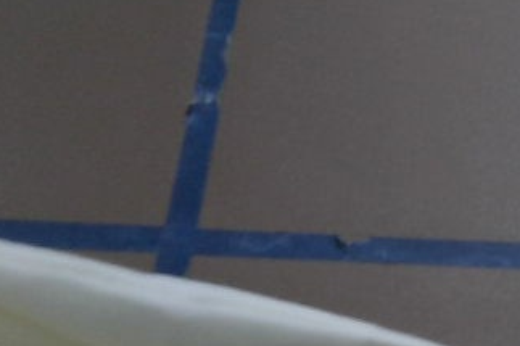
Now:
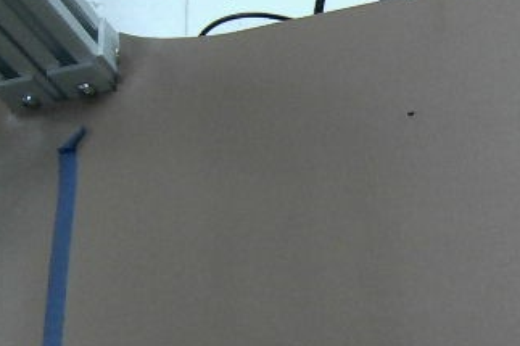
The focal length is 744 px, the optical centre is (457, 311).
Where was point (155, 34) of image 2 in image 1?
out of view
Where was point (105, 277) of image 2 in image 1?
out of view
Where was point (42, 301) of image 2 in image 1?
out of view
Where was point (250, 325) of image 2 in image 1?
out of view
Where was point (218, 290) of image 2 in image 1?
out of view
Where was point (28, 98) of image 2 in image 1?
out of view
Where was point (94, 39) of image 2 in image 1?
out of view
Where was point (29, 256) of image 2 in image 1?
out of view
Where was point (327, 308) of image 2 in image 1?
out of view
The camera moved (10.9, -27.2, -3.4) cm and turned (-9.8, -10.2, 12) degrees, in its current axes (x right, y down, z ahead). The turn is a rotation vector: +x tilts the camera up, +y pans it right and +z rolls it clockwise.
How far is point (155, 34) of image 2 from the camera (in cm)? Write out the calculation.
Same point in image 1: out of view, so can't triangulate
Depth ≈ 57.3 cm
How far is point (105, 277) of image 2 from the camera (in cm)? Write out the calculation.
Same point in image 1: out of view, so can't triangulate
Depth ≈ 36.8 cm
